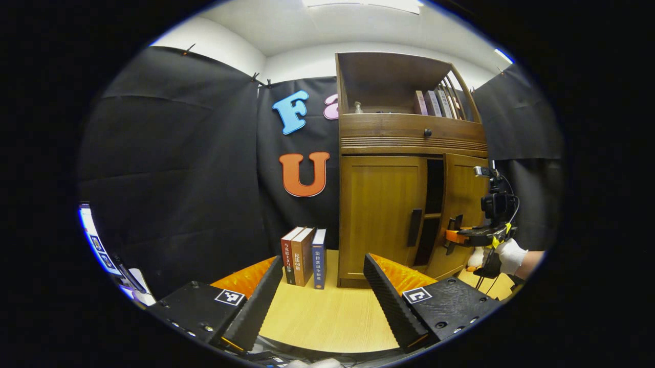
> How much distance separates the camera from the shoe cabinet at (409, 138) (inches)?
16.5 inches
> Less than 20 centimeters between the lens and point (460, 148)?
No
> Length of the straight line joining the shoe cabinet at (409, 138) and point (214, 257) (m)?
0.974 meters
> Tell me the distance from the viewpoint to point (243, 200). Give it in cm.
78.7 centimeters
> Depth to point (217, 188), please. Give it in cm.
64.3 centimeters
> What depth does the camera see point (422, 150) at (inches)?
16.3 inches
